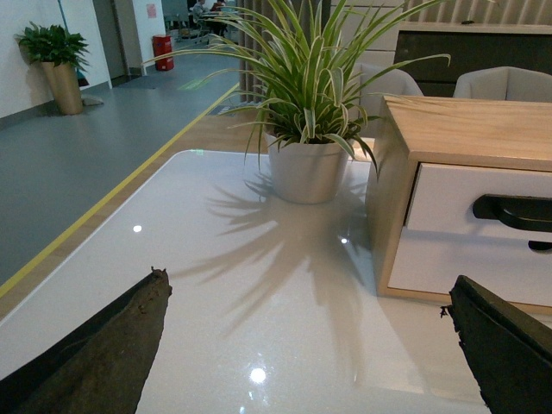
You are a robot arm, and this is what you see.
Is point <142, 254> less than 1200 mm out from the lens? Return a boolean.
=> true
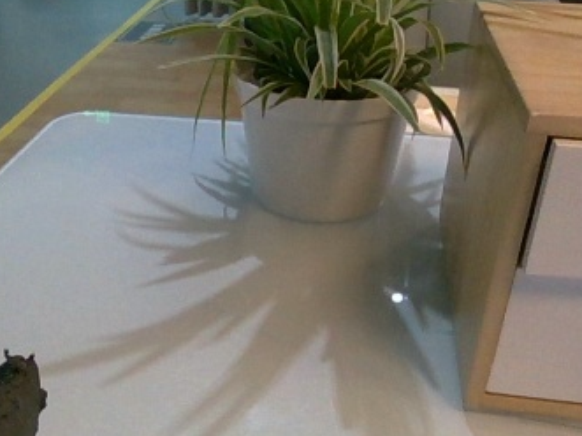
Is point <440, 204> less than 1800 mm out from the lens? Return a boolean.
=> true
